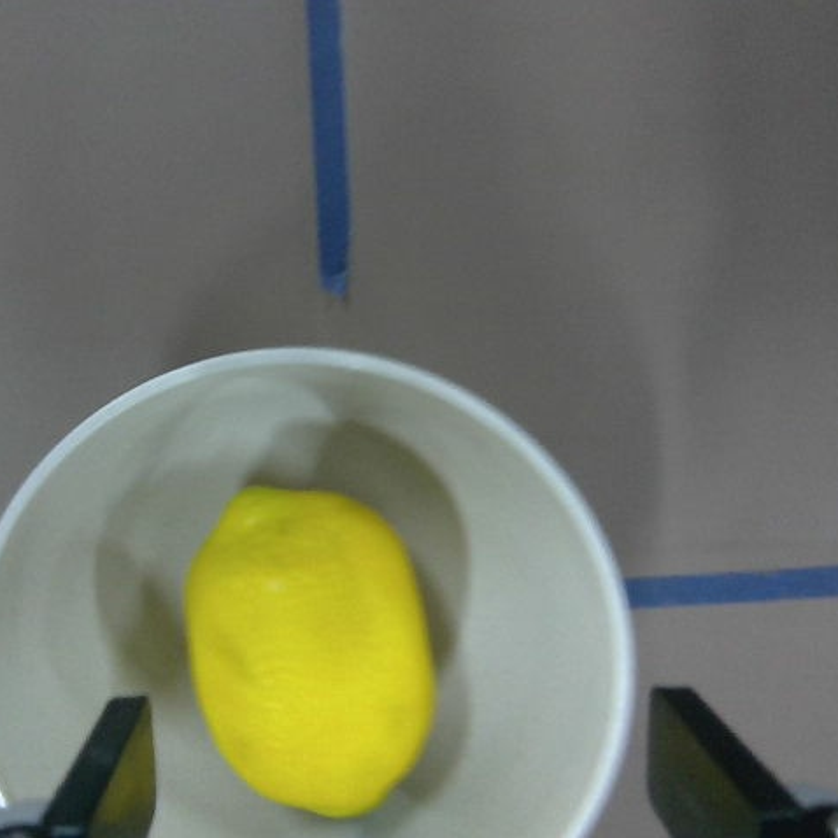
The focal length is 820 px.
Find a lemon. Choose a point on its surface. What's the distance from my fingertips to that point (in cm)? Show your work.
Where the fingertips would meet: pixel (394, 710), depth: about 16.0 cm
Lemon: pixel (302, 605), depth: about 19.3 cm
Ahead = object depth - fingertip depth = 19.3 - 16.0 = 3.3 cm
Right of the fingertips: about -1.9 cm
Down from the fingertips: about -1.3 cm
Total distance = sqrt(ahead^2 + right^2 + down^2) = sqrt(3.3^2 + (-1.9)^2 + (-1.3)^2) = 4.0 cm
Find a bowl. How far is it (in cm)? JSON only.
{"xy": [76, 602], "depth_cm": 22.3}
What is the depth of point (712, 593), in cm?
24.8
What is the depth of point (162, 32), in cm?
23.3
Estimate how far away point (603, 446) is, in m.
0.244
